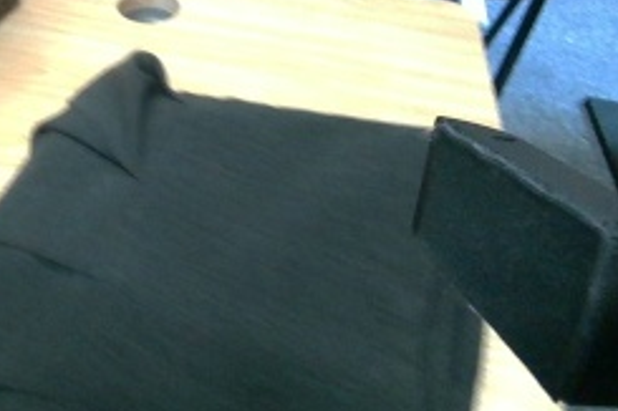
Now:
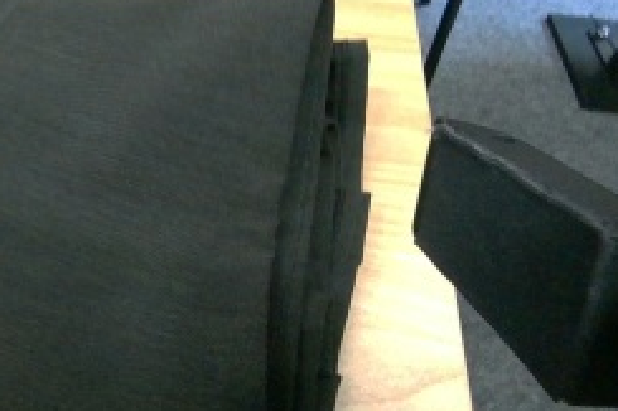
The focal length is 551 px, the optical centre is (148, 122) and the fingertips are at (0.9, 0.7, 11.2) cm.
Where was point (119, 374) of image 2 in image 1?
out of view
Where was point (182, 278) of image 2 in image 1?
[340, 385]
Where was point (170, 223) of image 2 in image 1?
[325, 333]
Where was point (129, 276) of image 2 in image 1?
[295, 379]
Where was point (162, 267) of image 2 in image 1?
[322, 374]
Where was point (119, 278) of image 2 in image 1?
[287, 381]
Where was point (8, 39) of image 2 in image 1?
[170, 147]
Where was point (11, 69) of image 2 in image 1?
[176, 177]
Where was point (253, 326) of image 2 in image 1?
out of view
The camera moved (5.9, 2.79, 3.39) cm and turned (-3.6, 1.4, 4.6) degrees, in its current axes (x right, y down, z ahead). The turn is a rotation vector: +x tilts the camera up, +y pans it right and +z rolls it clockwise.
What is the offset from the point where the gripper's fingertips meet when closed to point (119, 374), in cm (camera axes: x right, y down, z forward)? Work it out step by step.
In image 1: out of view, so can't triangulate
Depth by eye ≈ 14.1 cm
Right of the camera = (x - centre x) · depth / focal length = (119 - 148) · 14.1 / 551 = -0.7 cm
Down from the camera = (y - centre y) · depth / focal length = (374 - 122) · 14.1 / 551 = 6.4 cm
From the fingertips = (right, down, depth) - fingertips = (-0.7, 6.4, 14.1) - (0.9, 0.7, 11.2) = (-1.6, 5.7, 2.9) cm
Between the fingers? no
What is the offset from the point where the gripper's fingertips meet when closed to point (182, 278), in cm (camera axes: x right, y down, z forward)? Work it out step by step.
In image 1: (340, 385)
Lens distortion: small
With the camera's turn undone = (340, 385) rotated by (3.6, -1.4, -4.6) degrees = (339, 327)
Shift in x = 339 - 182 = 157 px
Pixels from centre = 339 - 148 = 191 px
Depth = (focal length · move right - pixels from centre · move ahead) / shift = (551 · 5.9 - 191 · 3.39) / 157 = (3250.9 - 647.49) / 157 = 2603.41 / 157 = 16.6 cm
Right of the camera = (x - centre x) · depth / focal length = (182 - 148) · 16.6 / 551 = 1.0 cm
Down from the camera = (y - centre y) · depth / focal length = (278 - 122) · 16.6 / 551 = 4.7 cm
From the fingertips = (right, down, depth) - fingertips = (1.0, 4.7, 16.6) - (0.9, 0.7, 11.2) = (0.1, 4.0, 5.4) cm
Between the fingers? no
